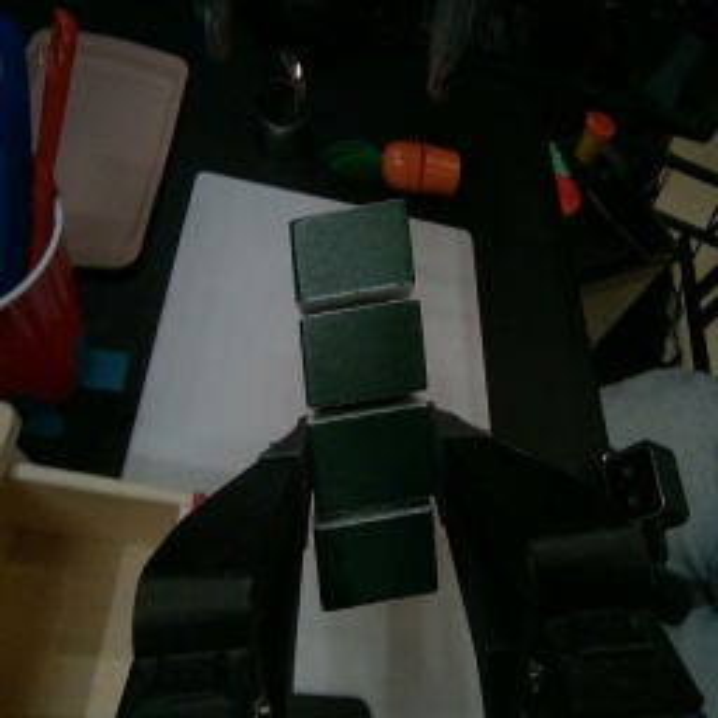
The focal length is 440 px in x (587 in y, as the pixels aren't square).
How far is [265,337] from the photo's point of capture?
1.123ft

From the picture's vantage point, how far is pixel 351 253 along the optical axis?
126 millimetres

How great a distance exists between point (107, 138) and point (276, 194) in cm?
15.0

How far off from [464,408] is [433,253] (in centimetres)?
11.7

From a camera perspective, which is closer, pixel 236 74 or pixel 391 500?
pixel 391 500

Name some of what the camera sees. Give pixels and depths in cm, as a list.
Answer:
- white board (208, 366): 32.5 cm

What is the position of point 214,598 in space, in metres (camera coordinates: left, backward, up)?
(0.023, -0.070, -0.028)

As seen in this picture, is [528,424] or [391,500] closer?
[391,500]

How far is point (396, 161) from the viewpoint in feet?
1.334

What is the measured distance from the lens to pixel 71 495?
0.200 m

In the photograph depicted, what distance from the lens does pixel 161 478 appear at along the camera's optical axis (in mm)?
291

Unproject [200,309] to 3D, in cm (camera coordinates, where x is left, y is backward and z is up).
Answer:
(12.3, -34.0, 3.1)

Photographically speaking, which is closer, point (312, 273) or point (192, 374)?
point (312, 273)

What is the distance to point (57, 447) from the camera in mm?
286

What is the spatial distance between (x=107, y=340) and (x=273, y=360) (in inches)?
4.70

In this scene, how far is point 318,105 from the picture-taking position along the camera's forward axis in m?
0.452

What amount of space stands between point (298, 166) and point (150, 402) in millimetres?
212

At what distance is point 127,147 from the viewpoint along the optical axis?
38.2 centimetres
